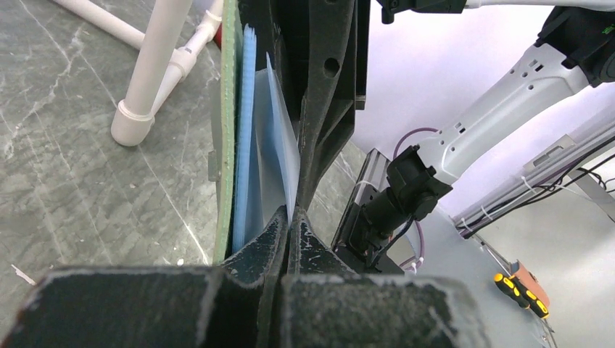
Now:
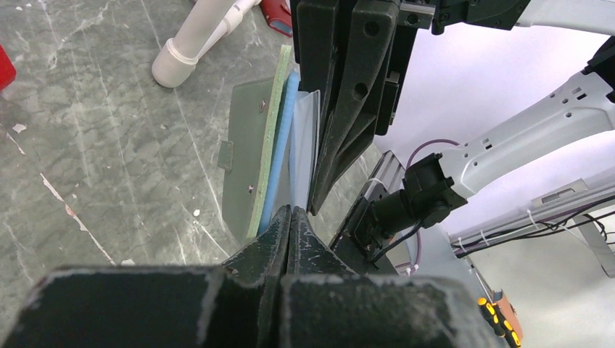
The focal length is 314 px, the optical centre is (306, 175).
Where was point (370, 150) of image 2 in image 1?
[352, 151]
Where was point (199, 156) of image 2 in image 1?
[174, 205]
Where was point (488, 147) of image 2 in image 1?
[462, 131]
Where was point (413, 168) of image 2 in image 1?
[394, 164]
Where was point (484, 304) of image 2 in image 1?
[501, 280]
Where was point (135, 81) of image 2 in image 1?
[96, 148]
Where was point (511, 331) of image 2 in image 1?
[536, 300]
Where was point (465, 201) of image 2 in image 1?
[450, 188]
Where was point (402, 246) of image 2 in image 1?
[402, 241]
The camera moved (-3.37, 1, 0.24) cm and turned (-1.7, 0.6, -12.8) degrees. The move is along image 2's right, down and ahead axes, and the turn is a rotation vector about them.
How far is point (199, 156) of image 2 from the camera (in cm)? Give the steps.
Same point in image 1: (174, 205)
Lens distortion: small
Without the rotation = (174, 205) rotated by (1.7, -0.6, 12.8) degrees = (168, 165)
Parallax in x = 168 − 199 = -31 px
Pixels from centre = 168 − 306 = -138 px
Depth = (focal length × move right − pixels from centre × move ahead) ÷ parallax = (314 × (-3.37) − (-138) × 0.24) ÷ (-31) = (-1058.18 − (-33.12)) ÷ (-31) = -1025.06 ÷ (-31) = 33.1 cm
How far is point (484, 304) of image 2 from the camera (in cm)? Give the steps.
Same point in image 1: (501, 280)
Lens distortion: small
Without the rotation = (501, 280) rotated by (1.7, -0.6, 12.8) degrees = (468, 309)
Parallax in x = 468 − 484 = -16 px
Pixels from centre = 468 − 306 = 162 px
Depth = (focal length × move right − pixels from centre × move ahead) ÷ parallax = (314 × (-3.37) − 162 × 0.24) ÷ (-16) = (-1058.18 − 38.88) ÷ (-16) = -1097.06 ÷ (-16) = 68.6 cm
